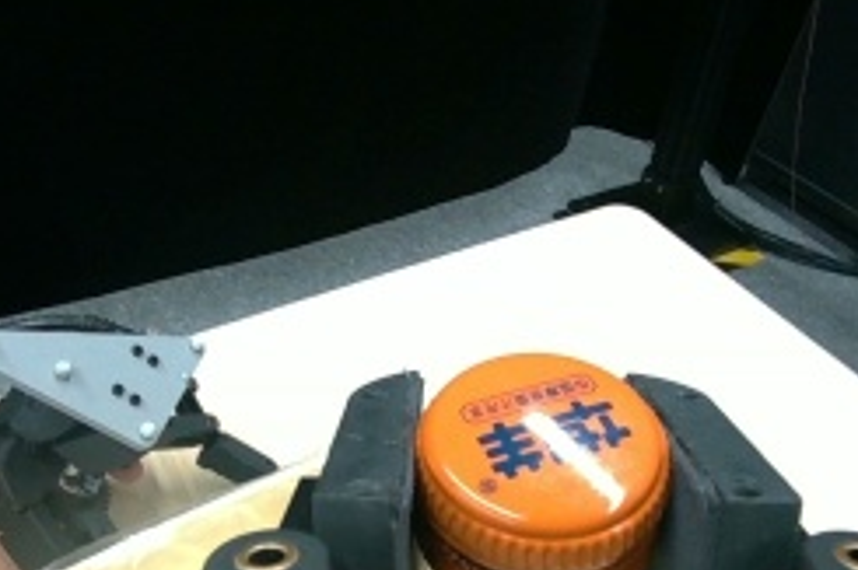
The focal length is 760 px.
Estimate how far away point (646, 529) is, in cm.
7.9
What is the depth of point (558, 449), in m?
0.08
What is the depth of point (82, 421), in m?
0.28
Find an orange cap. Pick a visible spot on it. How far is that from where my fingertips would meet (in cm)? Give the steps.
Where the fingertips would meet: at (517, 428), depth: about 11.2 cm
Orange cap: at (544, 445), depth: about 8.3 cm
Ahead = object depth - fingertip depth = 8.3 - 11.2 = -2.9 cm
Right of the fingertips: about 0.1 cm
Down from the fingertips: about 0.0 cm
Straight-line distance = sqrt(ahead^2 + right^2 + down^2) = sqrt((-2.9)^2 + 0.1^2 + 0.0^2) = 2.9 cm
